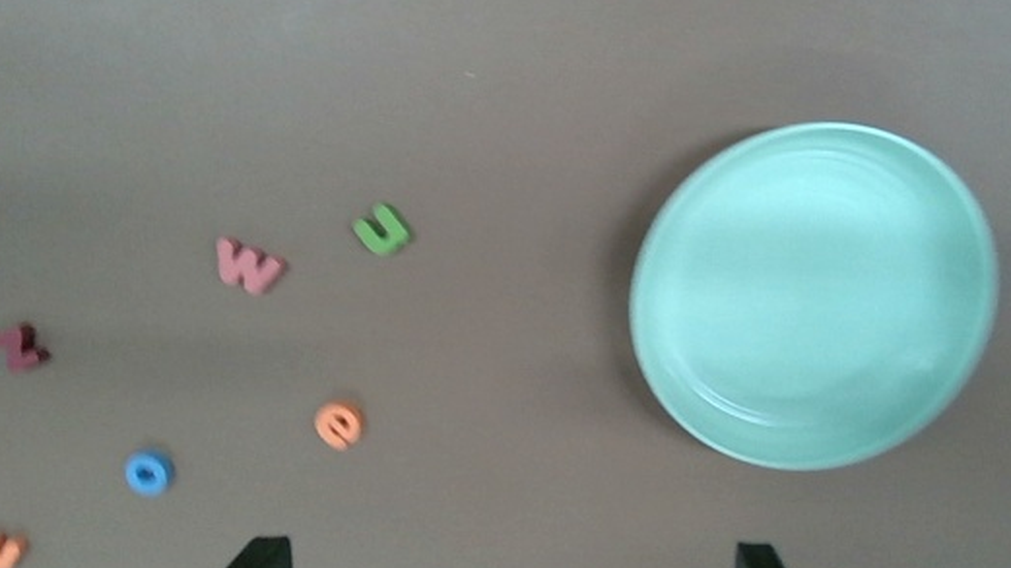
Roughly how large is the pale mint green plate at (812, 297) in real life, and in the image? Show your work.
True size: about 20.1 cm
Opposite edges: (631, 296), (996, 296)
Size in pixels = 996 - 631 = 365 px
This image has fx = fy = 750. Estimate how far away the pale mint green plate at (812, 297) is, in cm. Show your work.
Depth = focal length * true size / size in pixels = 750 * 20.1 / 365 = 41.3 cm
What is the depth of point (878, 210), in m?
0.416
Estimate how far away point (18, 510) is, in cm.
46.6
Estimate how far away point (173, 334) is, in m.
0.437
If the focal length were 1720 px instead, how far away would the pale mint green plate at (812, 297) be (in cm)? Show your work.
Depth = focal length * true size / size in pixels = 1720 * 20.1 / 365 = 94.7 cm
